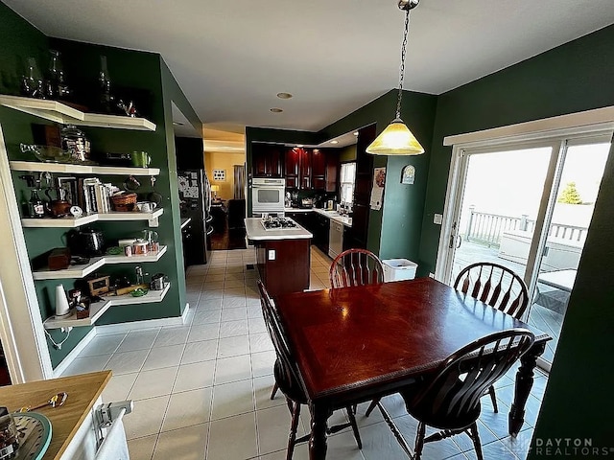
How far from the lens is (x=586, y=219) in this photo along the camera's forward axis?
1.95 meters

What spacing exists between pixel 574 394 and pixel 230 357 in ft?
7.19

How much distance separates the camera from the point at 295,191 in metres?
6.43

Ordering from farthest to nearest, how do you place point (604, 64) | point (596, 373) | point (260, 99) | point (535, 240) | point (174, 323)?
point (260, 99), point (174, 323), point (535, 240), point (604, 64), point (596, 373)

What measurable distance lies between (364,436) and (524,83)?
3.01 m

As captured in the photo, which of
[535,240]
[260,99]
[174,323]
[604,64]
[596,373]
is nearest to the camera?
[596,373]

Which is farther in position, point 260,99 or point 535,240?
point 260,99

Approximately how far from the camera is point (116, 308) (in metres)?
2.52

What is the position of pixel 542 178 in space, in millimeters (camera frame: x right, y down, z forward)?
(2015, -439, 2176)

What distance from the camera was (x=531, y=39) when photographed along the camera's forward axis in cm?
186

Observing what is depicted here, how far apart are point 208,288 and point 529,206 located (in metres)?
3.82

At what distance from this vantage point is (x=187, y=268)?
4.41 meters

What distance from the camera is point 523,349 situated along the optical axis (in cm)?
117

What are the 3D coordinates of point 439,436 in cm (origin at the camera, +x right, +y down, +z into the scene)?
(66, 103, 126)

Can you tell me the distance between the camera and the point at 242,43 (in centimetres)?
202

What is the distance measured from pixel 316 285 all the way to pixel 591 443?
129 inches

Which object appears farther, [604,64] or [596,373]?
[604,64]

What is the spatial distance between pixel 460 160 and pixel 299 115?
101 inches

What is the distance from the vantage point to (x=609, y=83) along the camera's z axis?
1688mm

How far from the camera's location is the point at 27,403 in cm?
84

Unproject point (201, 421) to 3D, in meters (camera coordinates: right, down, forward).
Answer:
(-0.68, 1.23, 1.64)

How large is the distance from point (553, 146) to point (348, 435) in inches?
105

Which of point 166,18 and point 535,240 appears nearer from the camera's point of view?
point 166,18
